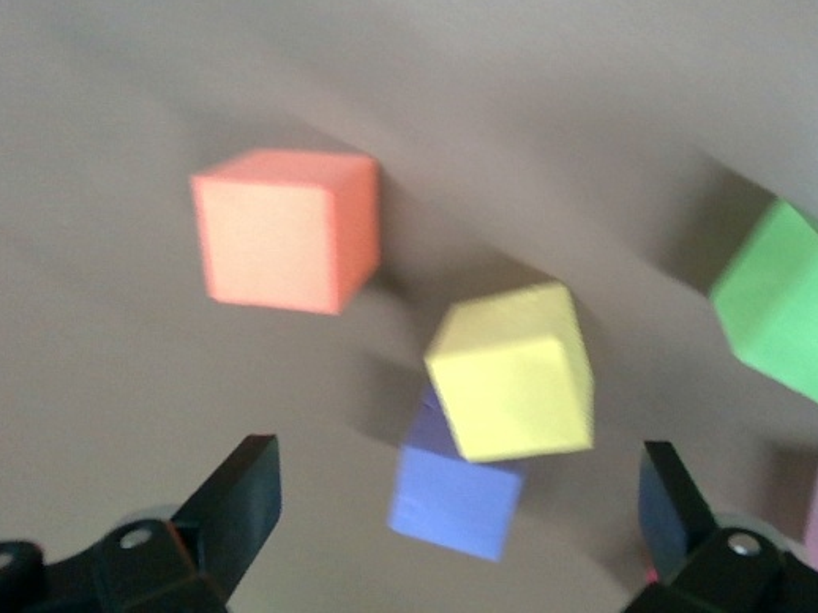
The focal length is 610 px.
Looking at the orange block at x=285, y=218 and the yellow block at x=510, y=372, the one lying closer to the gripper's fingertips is the yellow block.
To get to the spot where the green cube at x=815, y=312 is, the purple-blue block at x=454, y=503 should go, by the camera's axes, 153 mm right, 104 mm up and 61 mm back.
